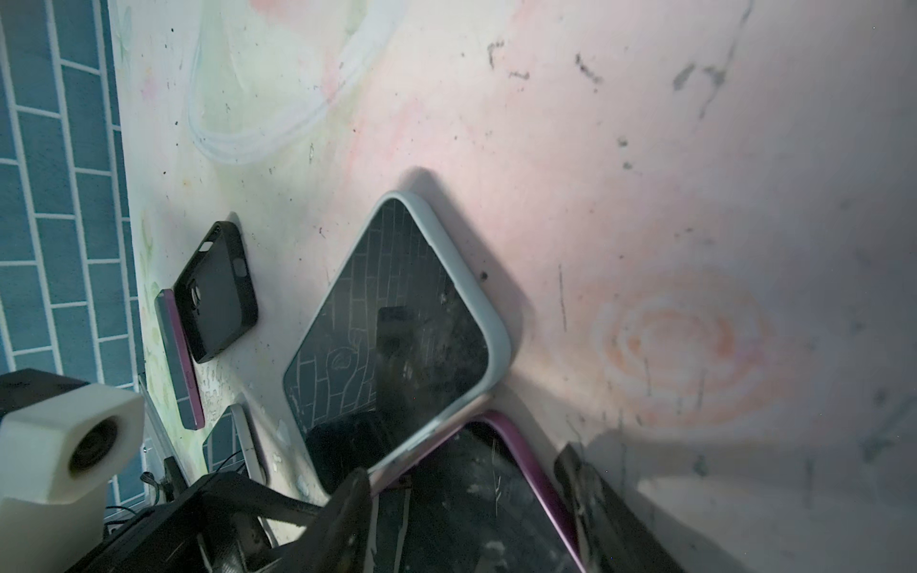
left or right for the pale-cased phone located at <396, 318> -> Left
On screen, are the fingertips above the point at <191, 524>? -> Yes
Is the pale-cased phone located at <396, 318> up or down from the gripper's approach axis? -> Up
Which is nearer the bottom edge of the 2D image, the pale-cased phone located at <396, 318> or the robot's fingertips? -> The robot's fingertips
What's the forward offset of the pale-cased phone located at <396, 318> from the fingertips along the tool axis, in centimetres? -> 4.3 cm
